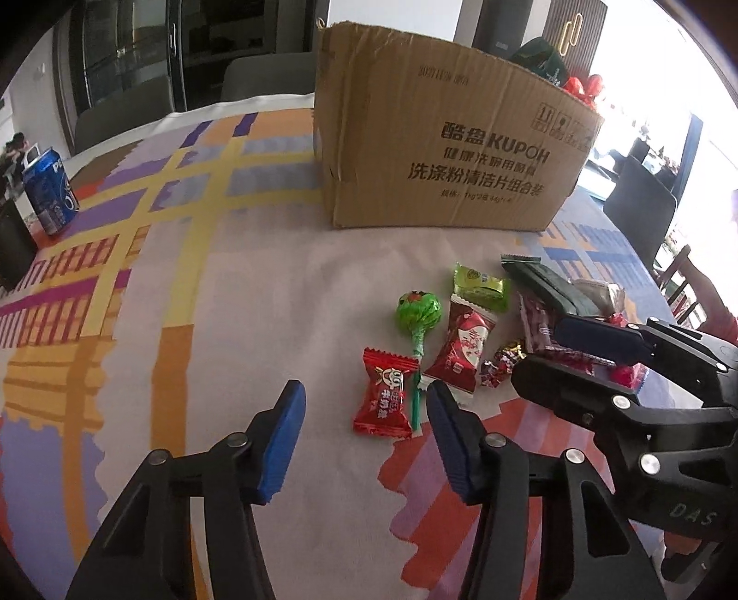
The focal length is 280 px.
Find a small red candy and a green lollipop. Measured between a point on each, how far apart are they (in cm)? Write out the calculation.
Small red candy: at (380, 415), depth ~ 12.6 cm
Green lollipop: at (419, 313), depth ~ 15.1 cm
Offset in the image plane ~ 5.2 cm
Depth offset = 15.1 - 12.6 = 2.5 cm
Distance = sqrt(offset in the image plane**2 + depth offset**2) = sqrt(5.2**2 + 2.5**2) = 5.8 cm
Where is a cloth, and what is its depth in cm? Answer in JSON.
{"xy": [201, 282], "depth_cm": 16.9}
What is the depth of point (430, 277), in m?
0.195
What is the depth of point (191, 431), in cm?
11.6
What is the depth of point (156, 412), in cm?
11.7
